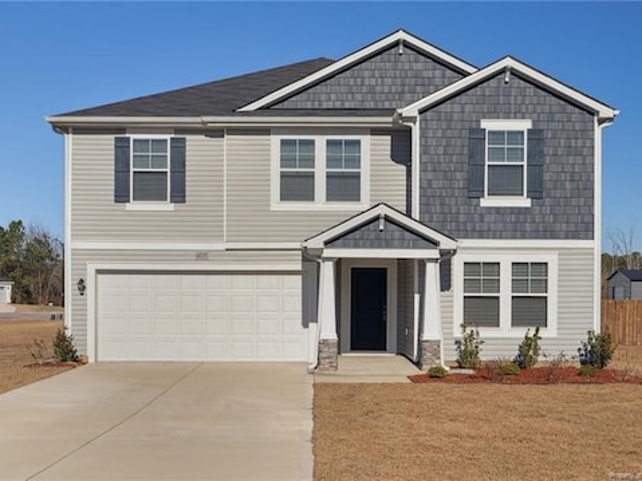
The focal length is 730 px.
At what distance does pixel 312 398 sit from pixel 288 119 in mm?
6997

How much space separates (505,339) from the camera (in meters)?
16.2

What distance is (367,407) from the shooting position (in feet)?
36.8

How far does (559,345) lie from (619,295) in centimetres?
2778

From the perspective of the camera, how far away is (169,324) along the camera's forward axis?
1699cm

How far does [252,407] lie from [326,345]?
3.80 meters

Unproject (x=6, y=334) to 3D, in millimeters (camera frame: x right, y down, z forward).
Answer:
(-12461, 3710, 28777)

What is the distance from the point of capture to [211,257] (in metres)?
16.9

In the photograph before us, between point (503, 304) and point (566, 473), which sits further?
point (503, 304)

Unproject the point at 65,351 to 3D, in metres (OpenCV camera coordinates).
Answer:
(-5.83, 2.53, 16.56)

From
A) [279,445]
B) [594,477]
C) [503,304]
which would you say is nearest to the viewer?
[594,477]

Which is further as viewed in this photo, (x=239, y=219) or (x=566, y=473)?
(x=239, y=219)

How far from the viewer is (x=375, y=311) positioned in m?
17.7

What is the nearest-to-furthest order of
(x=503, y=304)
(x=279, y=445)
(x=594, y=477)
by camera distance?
(x=594, y=477) < (x=279, y=445) < (x=503, y=304)

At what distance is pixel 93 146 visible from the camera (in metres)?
16.9

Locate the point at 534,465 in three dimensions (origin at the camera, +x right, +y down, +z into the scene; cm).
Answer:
(231, 244, 785)

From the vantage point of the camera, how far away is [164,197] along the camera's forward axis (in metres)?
16.9

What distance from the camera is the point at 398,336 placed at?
17476mm

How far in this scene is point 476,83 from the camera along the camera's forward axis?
16281 mm

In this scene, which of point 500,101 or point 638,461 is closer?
point 638,461

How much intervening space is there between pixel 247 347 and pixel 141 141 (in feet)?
17.7

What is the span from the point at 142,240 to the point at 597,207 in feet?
34.1

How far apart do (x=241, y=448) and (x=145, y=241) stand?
9.12 meters
